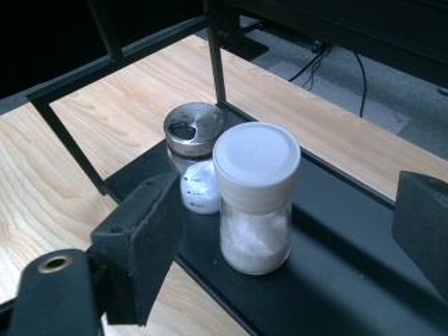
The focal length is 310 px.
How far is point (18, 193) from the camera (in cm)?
35.8
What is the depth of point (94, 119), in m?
0.439
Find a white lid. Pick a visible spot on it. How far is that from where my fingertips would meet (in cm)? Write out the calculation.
Where the fingertips would meet: pixel (282, 191), depth: about 11.2 cm
White lid: pixel (256, 196), depth: about 18.6 cm
Ahead = object depth - fingertip depth = 18.6 - 11.2 = 7.4 cm
Right of the fingertips: about -1.0 cm
Down from the fingertips: about 0.8 cm
Distance = sqrt(ahead^2 + right^2 + down^2) = sqrt(7.4^2 + (-1.0)^2 + 0.8^2) = 7.5 cm
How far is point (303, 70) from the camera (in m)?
1.678
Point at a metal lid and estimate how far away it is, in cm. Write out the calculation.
Position in the image: (192, 143)
Opposite edges: (164, 129), (223, 129)
Size in pixels = 223 - 164 = 59 px
True size: about 4.9 cm
Distance = focal length * true size / size in pixels = 310 * 4.9 / 59 = 25.7 cm
